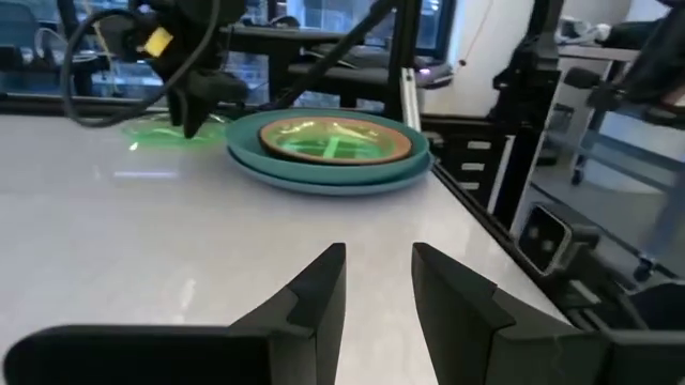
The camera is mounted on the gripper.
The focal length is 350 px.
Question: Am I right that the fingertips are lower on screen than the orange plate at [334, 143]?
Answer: Yep

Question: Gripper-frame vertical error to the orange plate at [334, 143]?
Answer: Down: 0.040 metres

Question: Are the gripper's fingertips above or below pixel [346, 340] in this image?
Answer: Above

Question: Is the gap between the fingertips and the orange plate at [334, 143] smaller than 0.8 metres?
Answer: Yep

